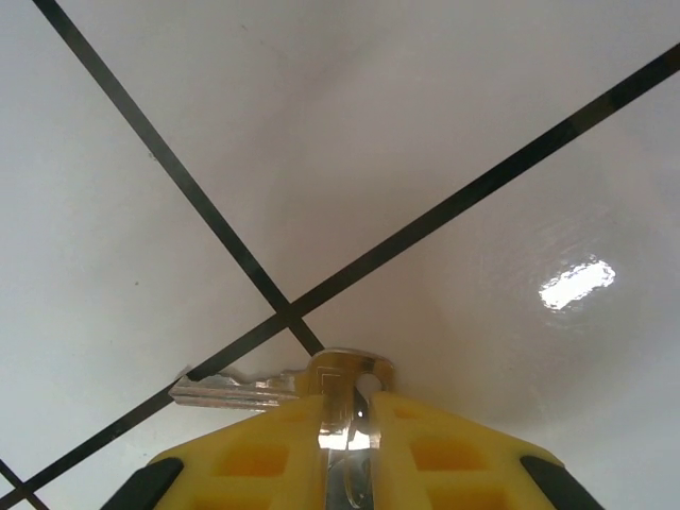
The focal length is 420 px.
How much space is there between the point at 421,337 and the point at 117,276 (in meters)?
0.071

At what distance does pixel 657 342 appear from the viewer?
0.083 m

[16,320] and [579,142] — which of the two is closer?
[579,142]

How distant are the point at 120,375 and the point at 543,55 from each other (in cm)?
11.6

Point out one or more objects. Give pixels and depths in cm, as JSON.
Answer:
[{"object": "silvery key", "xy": [230, 391], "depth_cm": 10.1}]

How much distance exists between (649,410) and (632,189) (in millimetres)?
47

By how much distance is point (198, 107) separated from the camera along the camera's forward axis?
0.084 m

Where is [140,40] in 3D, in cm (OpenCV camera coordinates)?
(-3.9, -4.3, 8.2)

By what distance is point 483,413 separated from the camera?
3.66 inches

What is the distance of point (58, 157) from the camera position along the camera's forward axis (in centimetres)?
9.1

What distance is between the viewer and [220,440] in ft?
0.228

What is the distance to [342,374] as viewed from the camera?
0.094m

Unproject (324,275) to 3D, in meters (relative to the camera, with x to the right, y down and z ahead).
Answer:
(-0.003, 0.003, 0.089)

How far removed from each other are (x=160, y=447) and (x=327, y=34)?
0.348 ft

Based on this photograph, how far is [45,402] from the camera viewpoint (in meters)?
0.110

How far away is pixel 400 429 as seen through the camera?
7.1cm

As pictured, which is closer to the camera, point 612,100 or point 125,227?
point 612,100
